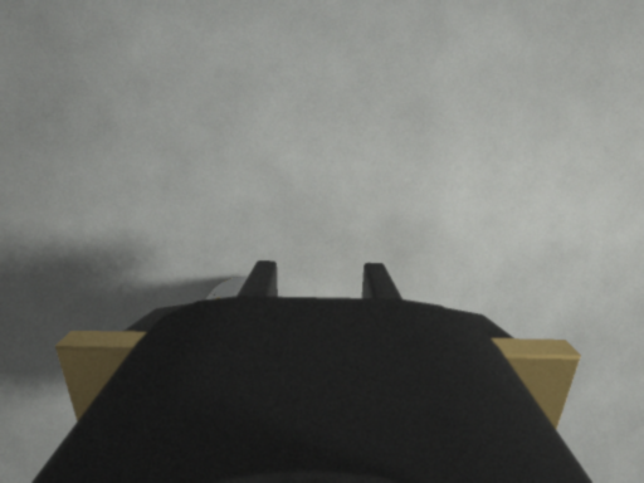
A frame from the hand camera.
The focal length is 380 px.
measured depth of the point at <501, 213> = 0.247 meters
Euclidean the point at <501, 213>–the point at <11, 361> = 0.321 meters
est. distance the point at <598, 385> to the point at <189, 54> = 0.351 meters
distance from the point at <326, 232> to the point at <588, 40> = 0.206 meters
